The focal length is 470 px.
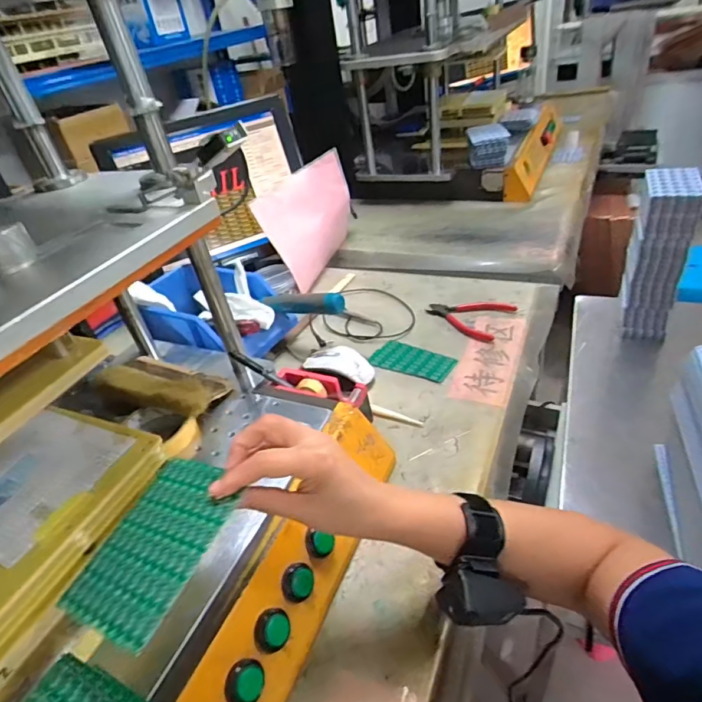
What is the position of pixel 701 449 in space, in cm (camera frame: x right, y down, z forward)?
(37.9, 10.7, 51.2)

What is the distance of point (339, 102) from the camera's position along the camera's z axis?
1.220m

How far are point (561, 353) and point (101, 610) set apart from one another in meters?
0.936

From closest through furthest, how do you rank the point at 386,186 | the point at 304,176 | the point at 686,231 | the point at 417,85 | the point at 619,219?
the point at 686,231, the point at 304,176, the point at 386,186, the point at 417,85, the point at 619,219

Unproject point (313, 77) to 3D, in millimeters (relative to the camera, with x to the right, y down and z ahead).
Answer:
(-94, -686, 1187)

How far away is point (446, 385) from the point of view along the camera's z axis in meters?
0.671

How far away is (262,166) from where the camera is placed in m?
0.887

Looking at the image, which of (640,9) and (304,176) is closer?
(304,176)

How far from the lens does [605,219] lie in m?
1.702

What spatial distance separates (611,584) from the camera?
37.5 centimetres

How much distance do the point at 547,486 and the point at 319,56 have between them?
1090 mm

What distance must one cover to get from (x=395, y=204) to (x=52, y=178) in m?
0.900

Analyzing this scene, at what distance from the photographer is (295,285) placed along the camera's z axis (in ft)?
2.947

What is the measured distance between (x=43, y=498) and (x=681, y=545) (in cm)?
64.9

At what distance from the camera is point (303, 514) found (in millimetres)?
343

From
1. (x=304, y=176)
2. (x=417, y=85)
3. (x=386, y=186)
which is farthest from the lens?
(x=417, y=85)

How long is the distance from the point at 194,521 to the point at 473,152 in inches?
41.85

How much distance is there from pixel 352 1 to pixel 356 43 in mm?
80

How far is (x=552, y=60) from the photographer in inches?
85.07

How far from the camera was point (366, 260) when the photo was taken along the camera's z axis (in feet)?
3.581

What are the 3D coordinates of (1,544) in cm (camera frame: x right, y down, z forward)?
(-26.8, 14.8, 36.3)

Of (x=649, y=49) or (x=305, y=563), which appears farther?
(x=649, y=49)

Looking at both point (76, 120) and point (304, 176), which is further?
point (76, 120)
